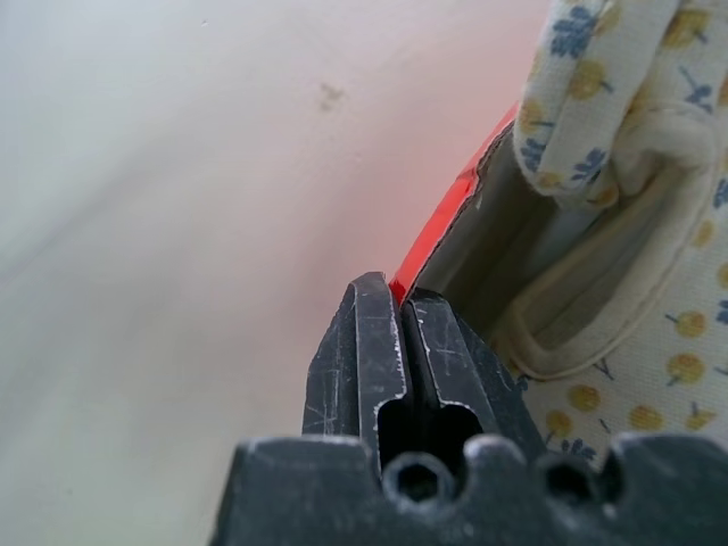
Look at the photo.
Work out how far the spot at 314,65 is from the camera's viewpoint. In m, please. Roughly 0.165 m
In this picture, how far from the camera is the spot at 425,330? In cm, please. Roughly 7.3 cm
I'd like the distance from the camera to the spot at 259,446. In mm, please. Roughly 51 mm
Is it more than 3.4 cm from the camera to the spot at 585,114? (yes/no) Yes
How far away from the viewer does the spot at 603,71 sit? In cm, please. Roughly 6.3 cm
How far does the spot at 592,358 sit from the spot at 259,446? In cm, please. Roughly 7.5 cm
